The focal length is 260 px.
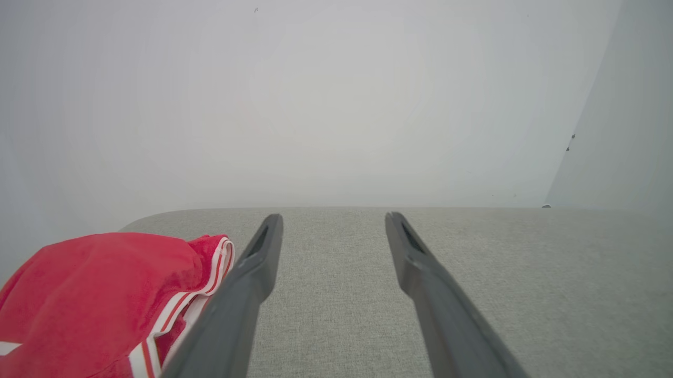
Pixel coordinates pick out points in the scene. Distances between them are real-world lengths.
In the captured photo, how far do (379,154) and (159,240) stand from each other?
18.32 inches

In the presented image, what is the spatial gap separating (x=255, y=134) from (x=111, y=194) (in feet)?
1.20

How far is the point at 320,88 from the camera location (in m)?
0.53

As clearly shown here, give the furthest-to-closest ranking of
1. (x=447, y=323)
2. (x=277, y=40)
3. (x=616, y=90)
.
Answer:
1. (x=616, y=90)
2. (x=277, y=40)
3. (x=447, y=323)

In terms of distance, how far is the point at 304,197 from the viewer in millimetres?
629

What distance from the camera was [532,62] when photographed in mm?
560

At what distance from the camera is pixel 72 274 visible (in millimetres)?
194

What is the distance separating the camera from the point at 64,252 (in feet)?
0.72

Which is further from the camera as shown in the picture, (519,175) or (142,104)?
(519,175)

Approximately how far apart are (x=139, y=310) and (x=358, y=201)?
0.51 meters

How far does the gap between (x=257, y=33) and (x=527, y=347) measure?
590mm

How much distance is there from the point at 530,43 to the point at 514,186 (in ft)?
1.17

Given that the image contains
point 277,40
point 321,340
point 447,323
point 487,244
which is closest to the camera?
point 447,323

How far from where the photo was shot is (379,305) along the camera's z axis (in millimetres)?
264

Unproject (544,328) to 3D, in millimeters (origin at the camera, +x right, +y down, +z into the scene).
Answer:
(201, 141, 237)

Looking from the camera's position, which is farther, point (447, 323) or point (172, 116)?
point (172, 116)

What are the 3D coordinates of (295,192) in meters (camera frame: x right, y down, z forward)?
(-0.093, 0.026, 0.620)

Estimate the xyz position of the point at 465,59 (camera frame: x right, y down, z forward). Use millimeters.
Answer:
(277, -261, 542)

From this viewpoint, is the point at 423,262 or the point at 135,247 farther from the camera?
the point at 135,247

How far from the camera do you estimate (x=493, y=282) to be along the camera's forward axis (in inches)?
11.24

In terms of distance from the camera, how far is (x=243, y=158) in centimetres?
57.4

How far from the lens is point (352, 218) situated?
413 millimetres

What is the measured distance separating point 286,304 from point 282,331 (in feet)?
0.10
